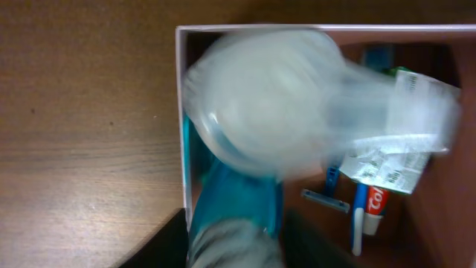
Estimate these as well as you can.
**Question:** Determine the axial distance between the fingertips and the box at (427, 237). Use centimeters. Tell me briefly.
**Answer:** Still 7.8 cm.

**Question:** Which way should I jog the tool to line it up with the box at (427, 237), left or right? Tell me briefly.
**Answer:** Right, I think.

**Question:** In this camera frame, is the box at (427, 237) above or below where the gripper is pointing, i.e. should it move up or down? Tell me briefly.
**Answer:** Down from the camera's view.

